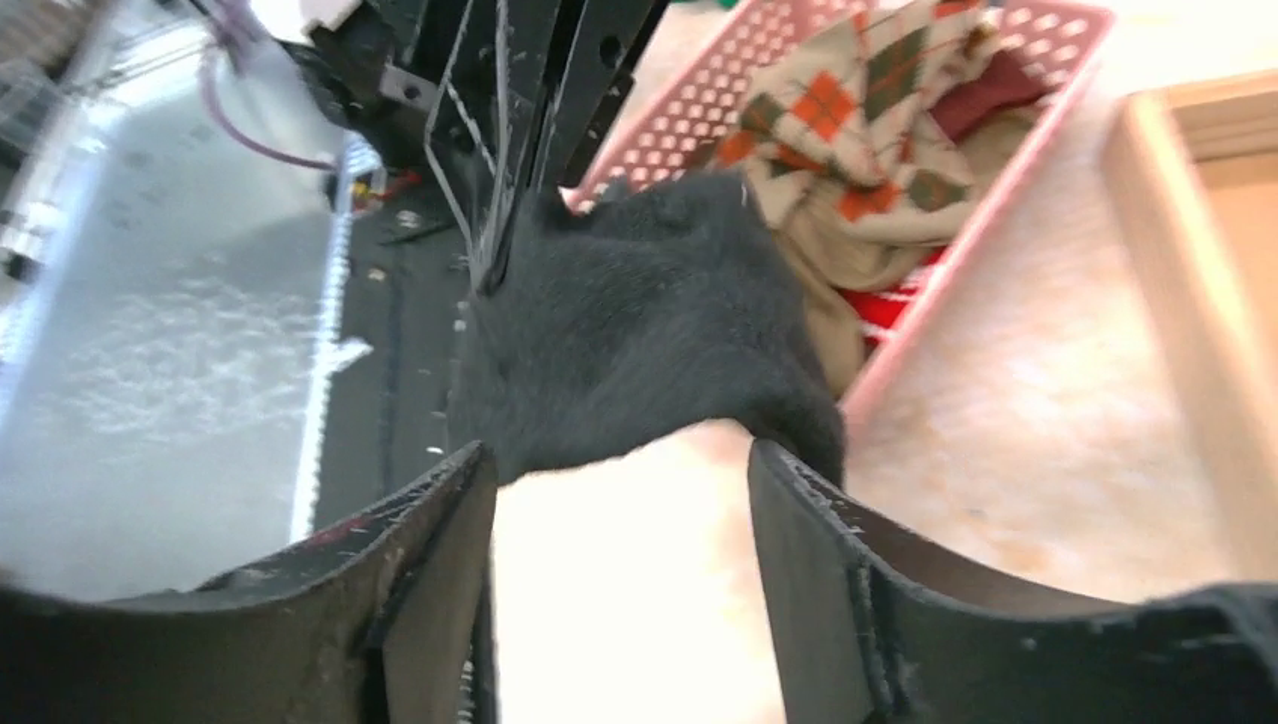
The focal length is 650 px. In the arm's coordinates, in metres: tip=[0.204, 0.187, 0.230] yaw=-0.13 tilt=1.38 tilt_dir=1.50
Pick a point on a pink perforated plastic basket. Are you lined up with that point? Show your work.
Pink perforated plastic basket: at (1058, 30)
Where the gripper would land if lowered straight down: (734, 605)
Error right in the image ≈ 0.210 m
Error up in the image ≈ 0.286 m
Image right, in the arm's axes = (cos(yaw), sin(yaw)) = (cos(-0.13), sin(-0.13)) = (0.992, -0.130)
Image up, in the arm's axes = (-sin(yaw), cos(yaw)) = (0.130, 0.992)
Move = error right × image right + error up × image up = 0.210 × (0.992, -0.130) + 0.286 × (0.130, 0.992) = (0.245, 0.256) m
New position = tip + move = (0.204, 0.187) + (0.245, 0.256) = (0.449, 0.443) m
Length of the move = √(0.245² + 0.256²) = 0.354 m
Lined up (within 0.02 m)? 0.354 ≥ 0.02, so no
